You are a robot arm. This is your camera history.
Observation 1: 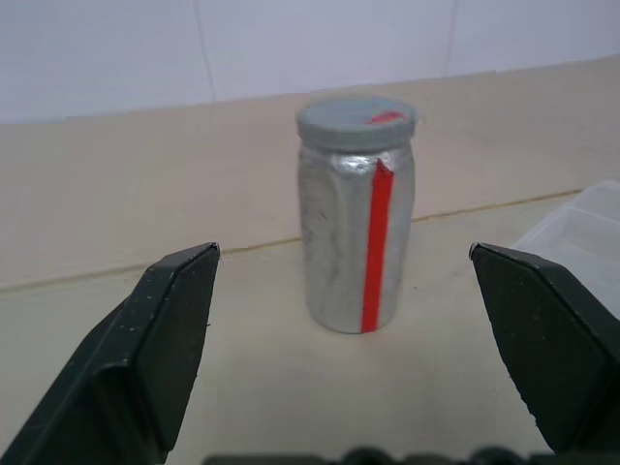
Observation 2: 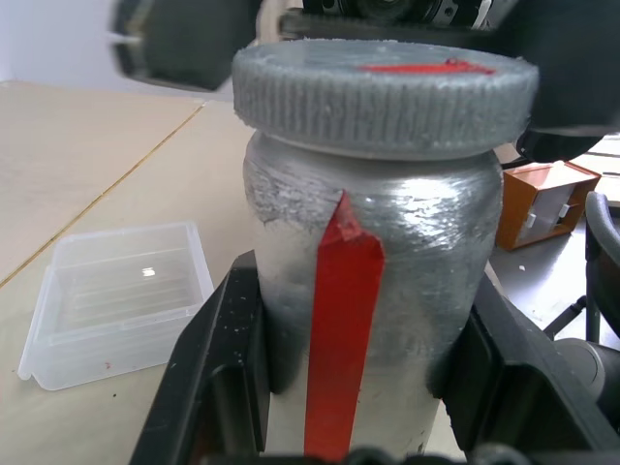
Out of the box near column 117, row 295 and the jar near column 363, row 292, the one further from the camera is the box.
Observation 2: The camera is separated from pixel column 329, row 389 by 66 mm.
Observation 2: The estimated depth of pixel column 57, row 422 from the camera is 176 mm.
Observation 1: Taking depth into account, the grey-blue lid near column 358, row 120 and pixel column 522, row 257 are 91 mm apart.
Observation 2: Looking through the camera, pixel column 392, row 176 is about 54 mm away.
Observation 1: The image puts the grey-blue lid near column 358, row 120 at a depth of 155 mm.
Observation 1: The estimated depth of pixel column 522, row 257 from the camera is 85 mm.
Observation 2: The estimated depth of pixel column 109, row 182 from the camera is 394 mm.
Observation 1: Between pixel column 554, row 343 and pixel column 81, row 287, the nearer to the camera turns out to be pixel column 554, row 343.
